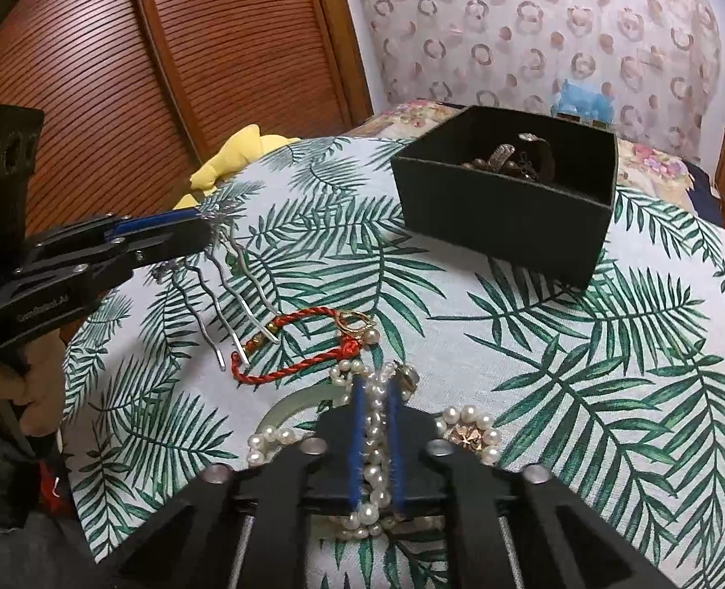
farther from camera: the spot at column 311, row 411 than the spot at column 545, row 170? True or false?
False

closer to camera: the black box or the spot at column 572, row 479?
The spot at column 572, row 479 is closest.

